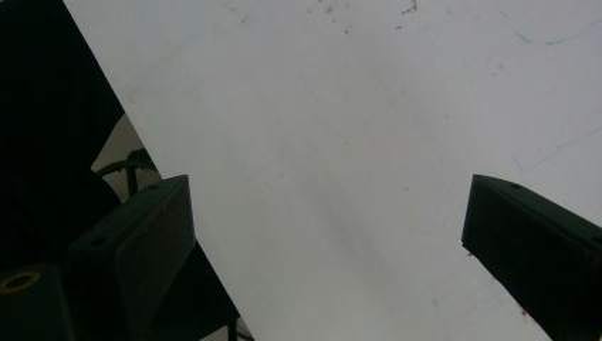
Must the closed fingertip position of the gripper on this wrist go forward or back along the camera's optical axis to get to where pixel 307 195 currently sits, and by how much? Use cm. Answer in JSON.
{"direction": "forward", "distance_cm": 13.1}

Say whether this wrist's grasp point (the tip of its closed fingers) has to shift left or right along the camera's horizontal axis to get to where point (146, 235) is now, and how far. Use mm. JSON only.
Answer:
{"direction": "left", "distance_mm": 44}

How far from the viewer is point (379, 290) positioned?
24.0 centimetres

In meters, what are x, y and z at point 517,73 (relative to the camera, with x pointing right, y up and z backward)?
(0.170, 0.076, -0.241)

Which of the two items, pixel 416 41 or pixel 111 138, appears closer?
pixel 416 41

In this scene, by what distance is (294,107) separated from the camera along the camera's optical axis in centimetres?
24.5

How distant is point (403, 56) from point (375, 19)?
0.122ft

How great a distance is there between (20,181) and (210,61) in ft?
0.77

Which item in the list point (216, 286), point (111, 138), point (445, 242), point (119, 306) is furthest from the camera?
point (111, 138)

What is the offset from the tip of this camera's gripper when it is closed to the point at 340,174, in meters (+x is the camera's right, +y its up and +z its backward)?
(0.022, 0.003, -0.130)

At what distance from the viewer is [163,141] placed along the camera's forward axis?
9.75 inches

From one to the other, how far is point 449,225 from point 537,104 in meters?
0.12

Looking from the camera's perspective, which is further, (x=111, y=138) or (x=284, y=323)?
(x=111, y=138)

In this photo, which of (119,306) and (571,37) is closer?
(119,306)

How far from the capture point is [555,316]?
68 mm

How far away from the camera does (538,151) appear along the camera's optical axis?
23.9 cm

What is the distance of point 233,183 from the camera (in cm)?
24.5

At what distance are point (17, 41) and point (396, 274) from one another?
441 millimetres

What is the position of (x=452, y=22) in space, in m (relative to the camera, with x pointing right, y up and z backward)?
(0.120, 0.117, -0.243)

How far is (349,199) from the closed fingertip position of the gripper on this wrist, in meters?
0.13

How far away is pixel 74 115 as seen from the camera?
36.1cm

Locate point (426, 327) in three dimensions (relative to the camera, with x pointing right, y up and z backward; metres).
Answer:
(0.098, -0.123, -0.239)

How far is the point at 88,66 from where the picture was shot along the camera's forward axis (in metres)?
0.36

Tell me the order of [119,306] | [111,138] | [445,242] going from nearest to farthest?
[119,306]
[445,242]
[111,138]

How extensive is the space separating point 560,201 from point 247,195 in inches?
9.59

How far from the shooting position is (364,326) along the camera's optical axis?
0.24m

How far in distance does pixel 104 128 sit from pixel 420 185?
39.0 cm
